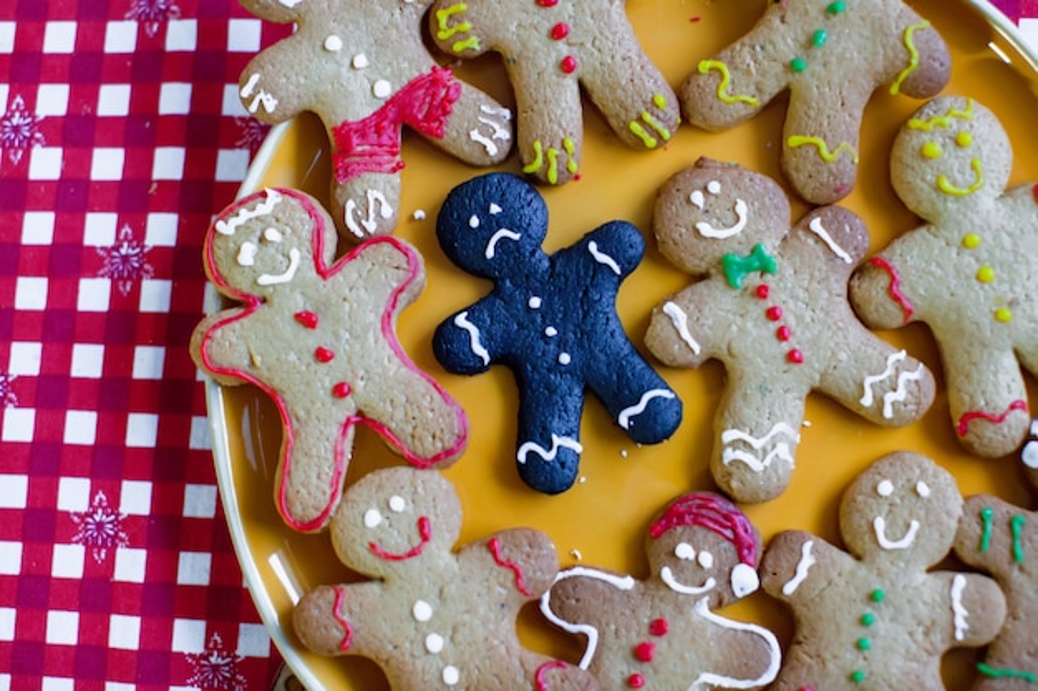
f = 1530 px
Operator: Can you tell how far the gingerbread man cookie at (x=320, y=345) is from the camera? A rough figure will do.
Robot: I'd estimate 46 centimetres.
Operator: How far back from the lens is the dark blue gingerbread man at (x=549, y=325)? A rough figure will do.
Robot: Around 46 centimetres.
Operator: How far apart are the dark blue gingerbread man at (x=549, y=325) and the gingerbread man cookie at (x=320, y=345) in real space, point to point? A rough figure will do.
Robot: About 7 centimetres.
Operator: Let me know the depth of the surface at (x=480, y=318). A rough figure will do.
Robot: Approximately 46 centimetres.
